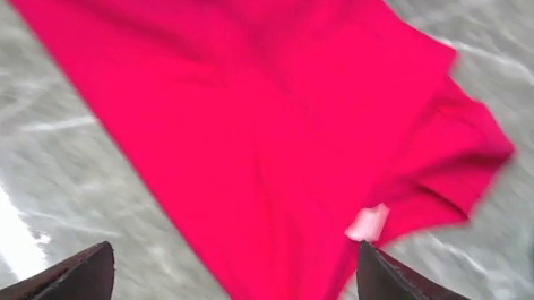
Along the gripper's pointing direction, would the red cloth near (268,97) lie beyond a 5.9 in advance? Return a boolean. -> true
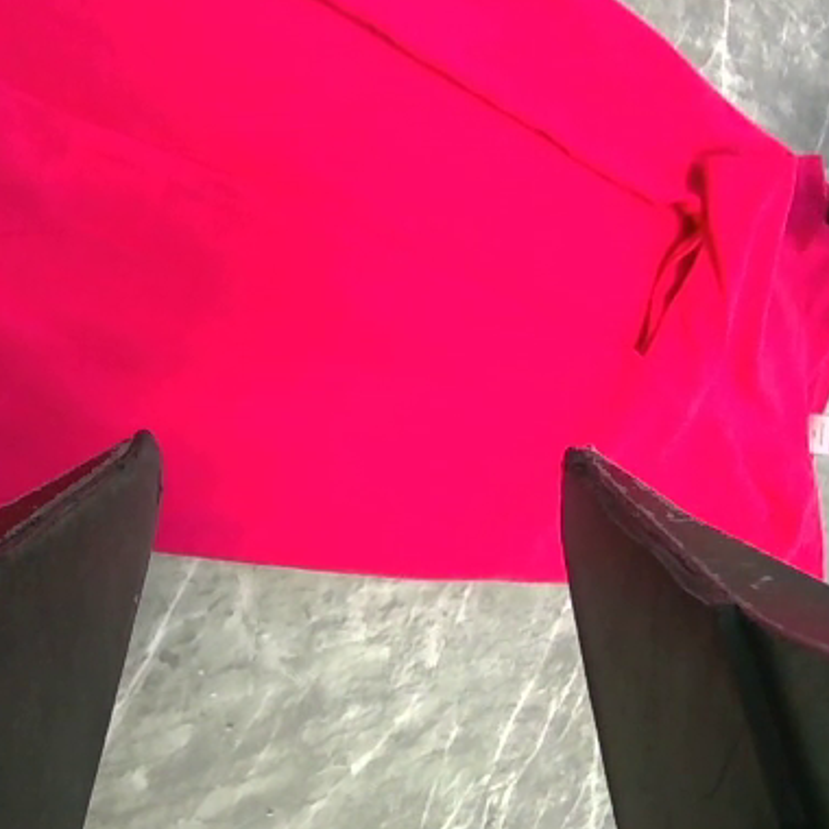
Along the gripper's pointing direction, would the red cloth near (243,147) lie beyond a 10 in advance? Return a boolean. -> false
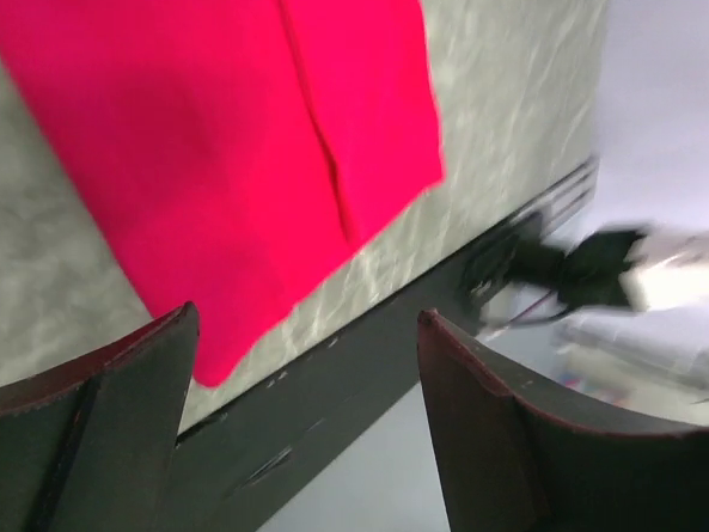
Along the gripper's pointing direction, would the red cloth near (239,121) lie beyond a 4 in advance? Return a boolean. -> true
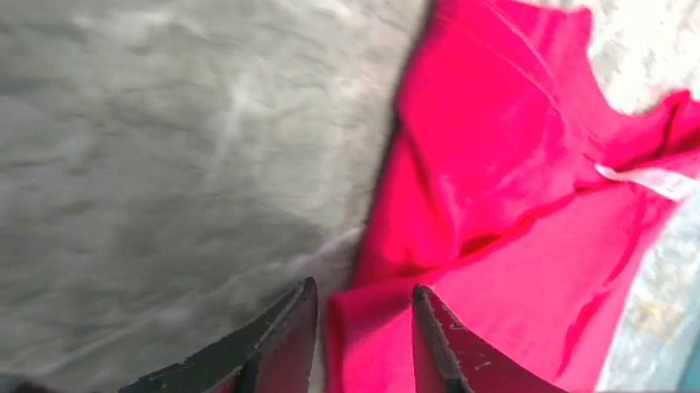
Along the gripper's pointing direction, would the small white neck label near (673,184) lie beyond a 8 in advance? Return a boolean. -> false
